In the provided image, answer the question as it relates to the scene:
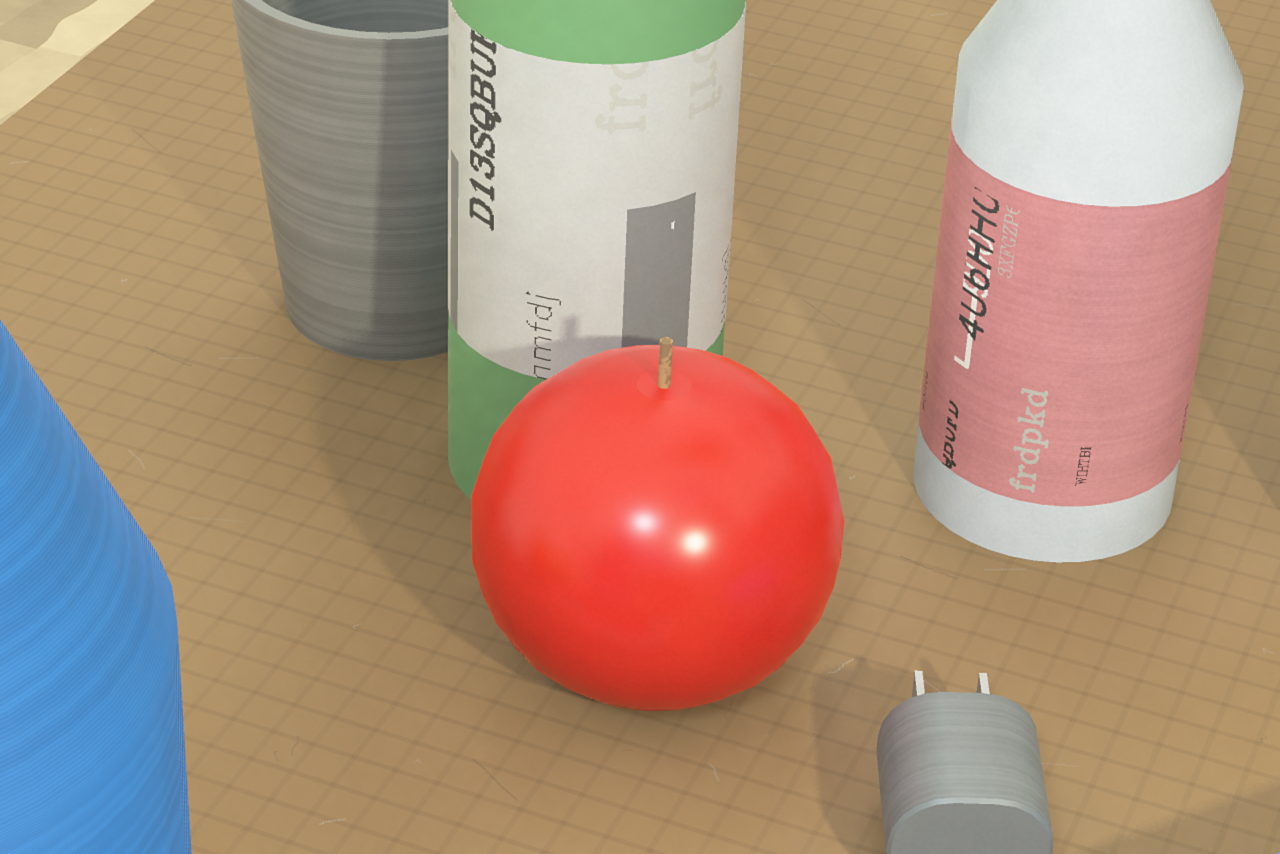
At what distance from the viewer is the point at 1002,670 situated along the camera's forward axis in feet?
2.054

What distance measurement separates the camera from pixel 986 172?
0.615m

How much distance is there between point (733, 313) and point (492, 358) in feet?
0.355

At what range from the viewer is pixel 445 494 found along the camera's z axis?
669 mm

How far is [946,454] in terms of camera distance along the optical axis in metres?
0.657

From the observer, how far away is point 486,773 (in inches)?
23.39

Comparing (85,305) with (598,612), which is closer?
(598,612)

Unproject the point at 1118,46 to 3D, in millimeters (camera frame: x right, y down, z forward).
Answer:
(93, -74, 595)

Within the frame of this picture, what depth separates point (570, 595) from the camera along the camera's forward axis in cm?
57.4

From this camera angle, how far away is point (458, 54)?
611 millimetres

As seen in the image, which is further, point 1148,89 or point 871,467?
point 871,467

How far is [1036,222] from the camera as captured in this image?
0.612m

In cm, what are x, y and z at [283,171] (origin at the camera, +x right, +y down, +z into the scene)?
(-8.0, -5.8, 68.6)

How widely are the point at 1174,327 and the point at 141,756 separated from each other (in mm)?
353

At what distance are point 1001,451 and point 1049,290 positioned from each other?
0.139 ft

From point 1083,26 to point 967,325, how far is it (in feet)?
0.237

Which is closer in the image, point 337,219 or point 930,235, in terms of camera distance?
point 337,219

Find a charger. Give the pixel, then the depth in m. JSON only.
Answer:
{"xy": [962, 775], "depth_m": 0.559}
